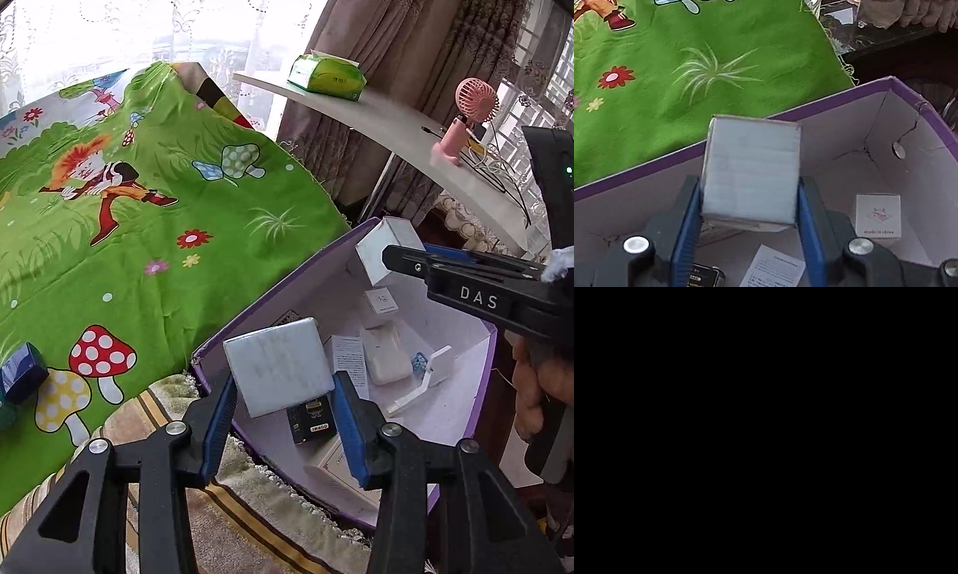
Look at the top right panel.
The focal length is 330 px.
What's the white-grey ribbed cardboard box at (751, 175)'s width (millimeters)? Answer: Maybe 35 mm.
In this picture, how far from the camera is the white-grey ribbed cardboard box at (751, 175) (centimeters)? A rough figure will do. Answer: Roughly 11 cm.
